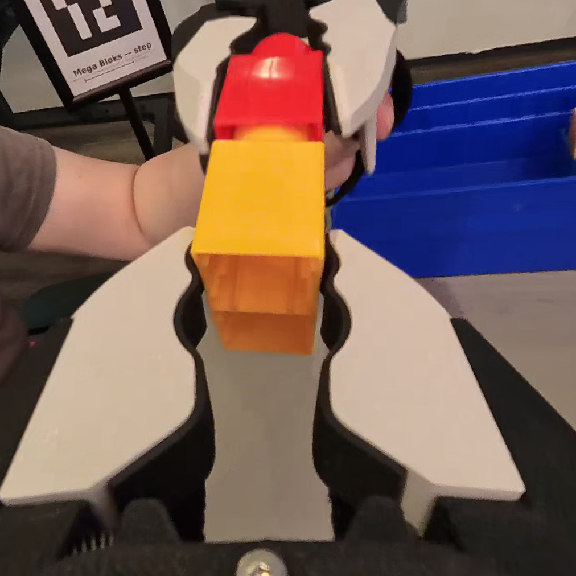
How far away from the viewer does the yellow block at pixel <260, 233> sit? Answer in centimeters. 10.7 centimeters
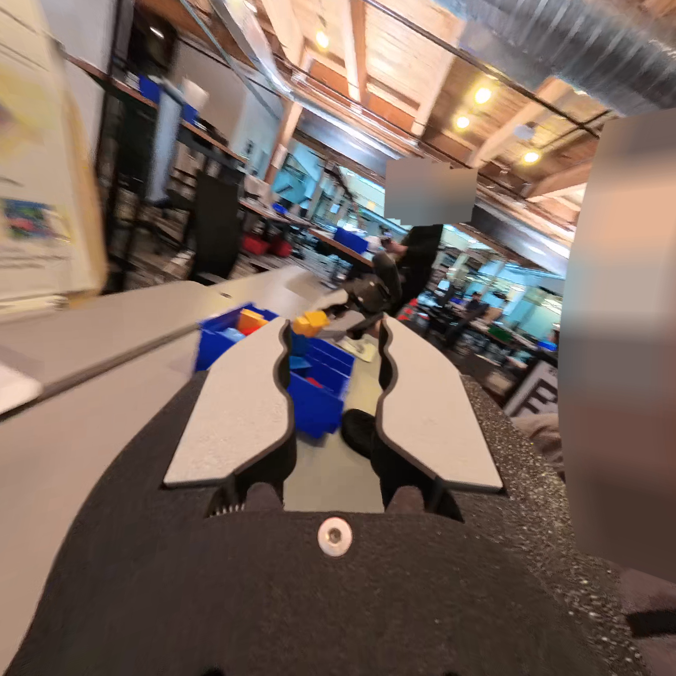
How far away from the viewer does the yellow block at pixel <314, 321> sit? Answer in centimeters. 46.7 centimeters
